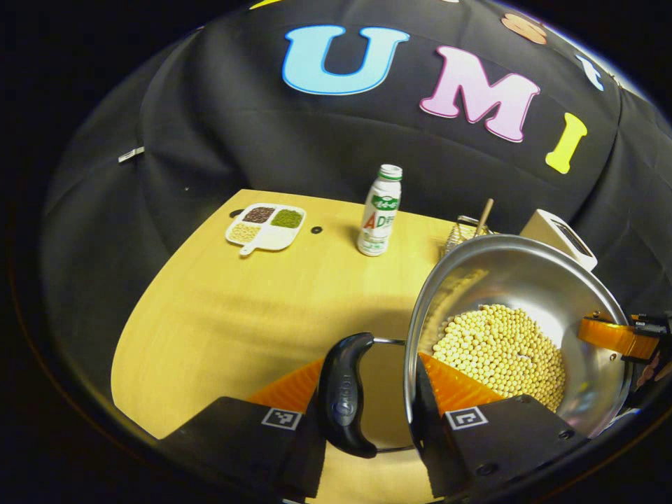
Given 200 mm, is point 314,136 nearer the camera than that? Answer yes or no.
No
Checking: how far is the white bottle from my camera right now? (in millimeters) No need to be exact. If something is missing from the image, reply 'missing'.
387
